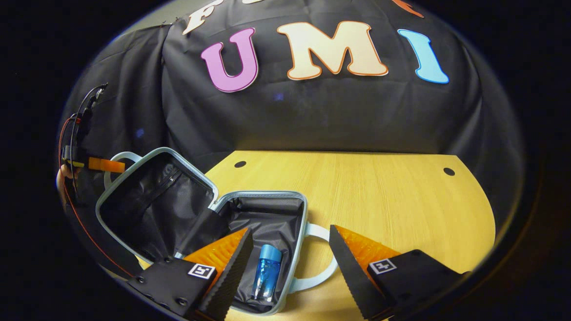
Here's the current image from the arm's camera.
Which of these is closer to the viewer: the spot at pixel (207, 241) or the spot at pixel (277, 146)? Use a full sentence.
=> Of the spot at pixel (207, 241) and the spot at pixel (277, 146), the one in front from the camera's view is the spot at pixel (207, 241).
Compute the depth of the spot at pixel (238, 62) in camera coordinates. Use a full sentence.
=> The distance between the camera and the spot at pixel (238, 62) comes out to 0.497 m.
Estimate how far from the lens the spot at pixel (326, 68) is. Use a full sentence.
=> The distance between the lens and the spot at pixel (326, 68) is 0.447 m.
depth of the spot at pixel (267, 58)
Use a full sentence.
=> In this image, the depth of the spot at pixel (267, 58) is roughly 0.470 m.
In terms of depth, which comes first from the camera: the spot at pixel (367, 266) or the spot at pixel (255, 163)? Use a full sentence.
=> From the camera's viewpoint, the closer of the spot at pixel (367, 266) and the spot at pixel (255, 163) is the spot at pixel (367, 266).
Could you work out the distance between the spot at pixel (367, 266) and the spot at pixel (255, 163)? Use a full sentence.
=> The 3D distance between the spot at pixel (367, 266) and the spot at pixel (255, 163) comes to 0.632 m.
